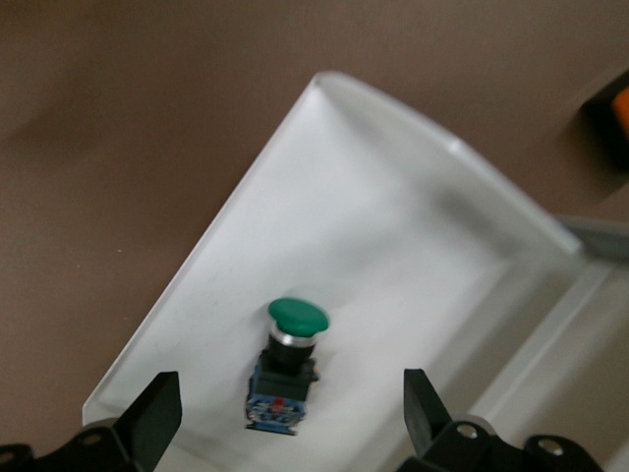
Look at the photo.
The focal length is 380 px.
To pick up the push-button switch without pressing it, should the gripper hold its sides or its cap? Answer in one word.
Sides

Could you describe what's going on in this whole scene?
A white container sits on a plain brown surface, with a green-capped push-button switch lying in it. Two black gripper fingers reach in from the bottom of the view. Part of a black and orange object shows at the right edge.

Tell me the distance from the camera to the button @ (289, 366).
24 centimeters

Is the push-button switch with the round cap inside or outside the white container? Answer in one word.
Inside

